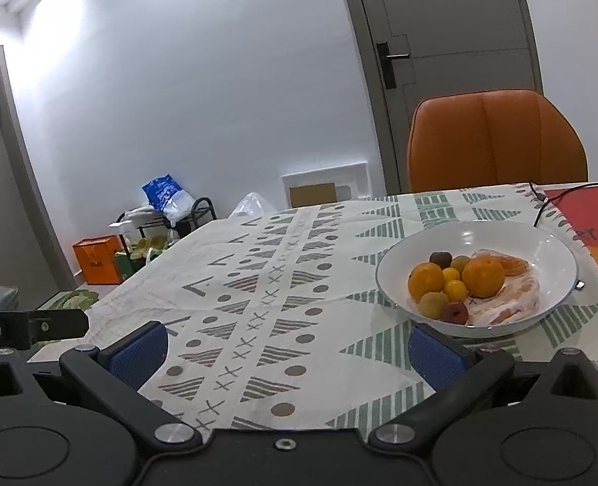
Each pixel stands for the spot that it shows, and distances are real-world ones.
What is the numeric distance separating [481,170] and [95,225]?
8.442 feet

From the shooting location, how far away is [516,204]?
1.700 ft

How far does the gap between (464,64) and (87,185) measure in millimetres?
2502

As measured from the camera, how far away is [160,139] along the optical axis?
6.869ft

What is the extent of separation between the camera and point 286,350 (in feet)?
1.139

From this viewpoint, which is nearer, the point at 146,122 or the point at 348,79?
the point at 348,79

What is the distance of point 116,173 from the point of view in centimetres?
227.7

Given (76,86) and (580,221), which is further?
(76,86)

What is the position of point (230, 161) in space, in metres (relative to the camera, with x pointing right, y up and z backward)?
(-0.376, 0.453, -2.035)

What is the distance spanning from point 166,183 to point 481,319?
6.796 feet

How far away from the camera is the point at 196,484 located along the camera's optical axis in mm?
45

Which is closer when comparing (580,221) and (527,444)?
(527,444)

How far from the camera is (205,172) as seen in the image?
2107 mm

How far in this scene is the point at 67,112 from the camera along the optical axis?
218.2 centimetres

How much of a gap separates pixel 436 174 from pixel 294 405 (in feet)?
2.237

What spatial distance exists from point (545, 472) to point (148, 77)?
2342 millimetres

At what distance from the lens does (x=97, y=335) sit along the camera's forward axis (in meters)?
0.436

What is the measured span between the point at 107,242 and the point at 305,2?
1.946 metres

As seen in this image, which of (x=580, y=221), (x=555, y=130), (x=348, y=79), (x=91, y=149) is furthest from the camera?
(x=91, y=149)

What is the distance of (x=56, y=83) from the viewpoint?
2.111 metres

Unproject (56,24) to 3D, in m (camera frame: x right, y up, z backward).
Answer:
(-1.699, 1.537, -1.918)

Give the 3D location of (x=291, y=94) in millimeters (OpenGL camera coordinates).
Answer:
(-32, 747, -1801)

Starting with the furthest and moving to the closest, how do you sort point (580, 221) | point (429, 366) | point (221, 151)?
point (221, 151), point (580, 221), point (429, 366)
